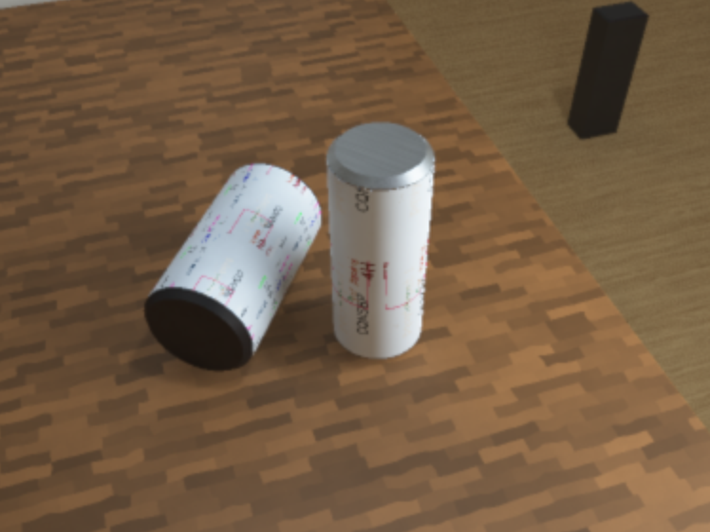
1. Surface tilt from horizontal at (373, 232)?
90 deg.
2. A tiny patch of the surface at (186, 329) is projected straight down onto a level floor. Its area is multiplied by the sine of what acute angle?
0 deg.
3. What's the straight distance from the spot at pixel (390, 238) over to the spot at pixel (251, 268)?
0.088 meters.
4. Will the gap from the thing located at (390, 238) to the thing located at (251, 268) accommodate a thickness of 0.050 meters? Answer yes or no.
No.
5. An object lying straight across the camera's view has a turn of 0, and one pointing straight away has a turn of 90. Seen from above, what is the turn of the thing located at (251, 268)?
72 deg.
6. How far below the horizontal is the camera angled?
44 deg.
